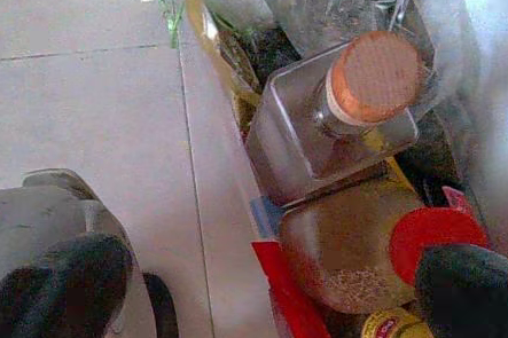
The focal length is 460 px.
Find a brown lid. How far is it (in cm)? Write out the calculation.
Location: (377, 71)
Endpoints: (334, 97), (417, 55)
Apparent size = √((417 - 334)² + (97 - 55)²) = 93 px
Actual size ≈ 2.9 cm
Distance = focal length · actual size / apparent size = 460 · 2.9 / 93 = 14.3 cm
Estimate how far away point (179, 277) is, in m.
0.597
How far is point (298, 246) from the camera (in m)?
0.222
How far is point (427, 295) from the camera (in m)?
0.100
